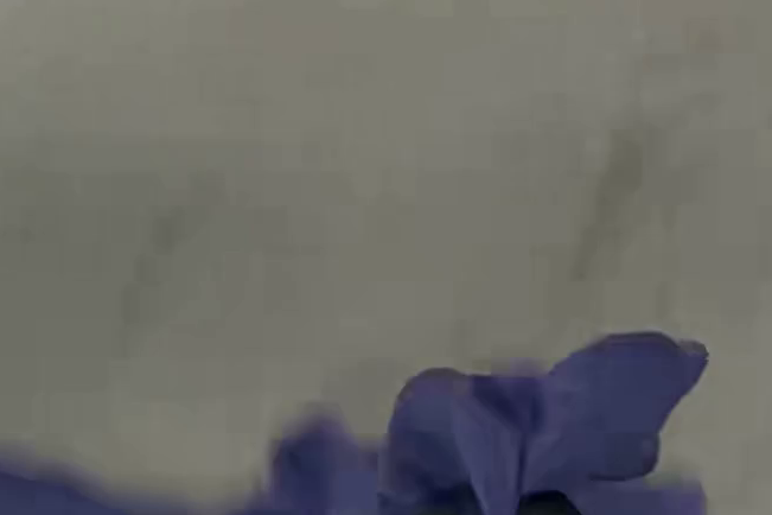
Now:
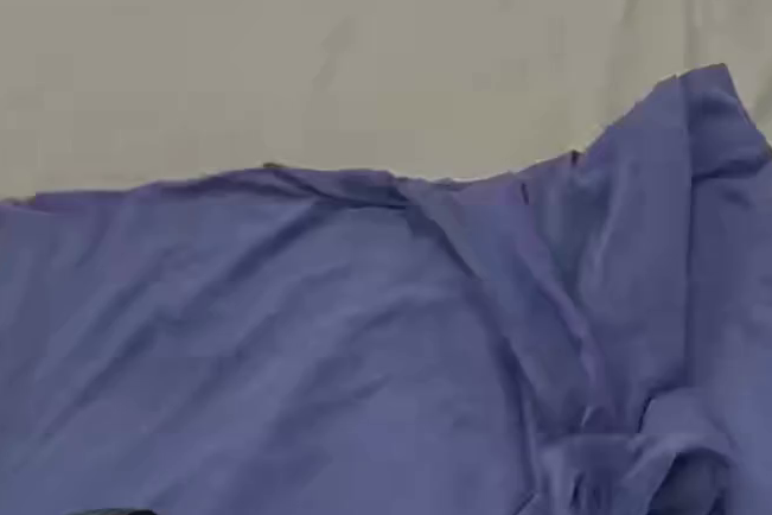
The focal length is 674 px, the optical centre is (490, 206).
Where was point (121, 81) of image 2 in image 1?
out of view
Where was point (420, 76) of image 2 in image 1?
[256, 350]
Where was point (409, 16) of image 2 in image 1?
[263, 212]
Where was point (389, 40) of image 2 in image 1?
[228, 259]
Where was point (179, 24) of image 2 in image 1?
out of view
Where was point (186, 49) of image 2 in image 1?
out of view
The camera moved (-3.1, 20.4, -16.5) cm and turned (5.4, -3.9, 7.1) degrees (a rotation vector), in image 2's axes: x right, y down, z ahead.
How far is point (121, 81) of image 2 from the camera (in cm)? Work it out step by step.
Match in image 1: out of view, so can't triangulate
Depth by eye ~ 54.1 cm
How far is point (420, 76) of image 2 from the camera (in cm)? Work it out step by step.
Match in image 1: (256, 350)
Lens distortion: too large to triangulate
Depth by eye ~ 47.4 cm
